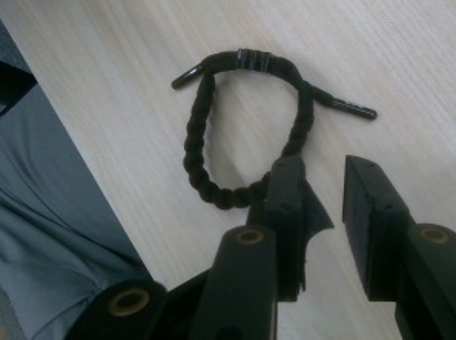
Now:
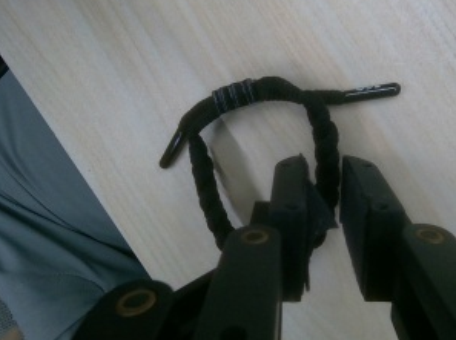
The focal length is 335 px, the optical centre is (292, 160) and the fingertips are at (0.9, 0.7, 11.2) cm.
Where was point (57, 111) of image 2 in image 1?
[70, 108]
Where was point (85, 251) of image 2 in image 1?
[82, 250]
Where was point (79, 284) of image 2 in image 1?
[74, 277]
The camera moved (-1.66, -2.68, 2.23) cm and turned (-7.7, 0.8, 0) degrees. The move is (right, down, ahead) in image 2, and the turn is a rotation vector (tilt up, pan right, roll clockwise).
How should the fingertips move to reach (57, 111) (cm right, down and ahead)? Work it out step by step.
Same point in image 1: (70, 108)
Lens distortion: small
With the camera's turn undone = (70, 108) rotated by (7.7, -0.8, 0) degrees = (56, 60)
Shift in y = 60 - 111 = -51 px
Pixels from centre = 60 - 160 = -100 px
Depth = (focal length * move down - pixels from centre * move ahead) / shift = (335 * (-2.68) - (-100) * 2.23) / (-51) = (-897.8 - (-223)) / (-51) = -674.8 / (-51) = 13.2 cm
Right of the camera ≈ -9.4 cm
Down from the camera ≈ -2.0 cm
Offset = (right, down, depth) - fingertips = (-9.4, -2.0, 13.2) - (0.9, 0.7, 11.2) = (-10.3, -2.7, 2.0) cm
Would the fingertips close on that exact spot? no
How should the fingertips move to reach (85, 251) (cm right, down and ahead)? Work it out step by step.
Same point in image 1: (82, 250)
Lens distortion: small
With the camera's turn undone = (82, 250) rotated by (7.7, -0.8, 0) degrees = (81, 204)
Shift in y = 204 - 251 = -47 px
Pixels from centre = 204 - 160 = 44 px
Depth = (focal length * move down - pixels from centre * move ahead) / shift = (335 * (-2.68) - 44 * 2.23) / (-47) = (-897.8 - 98.12) / (-47) = -995.92 / (-47) = 21.2 cm
Right of the camera ≈ -13.3 cm
Down from the camera ≈ 5.9 cm
Offset = (right, down, depth) - fingertips = (-13.3, 5.9, 21.2) - (0.9, 0.7, 11.2) = (-14.2, 5.2, 10.0) cm
Would the fingertips close on that exact spot? no
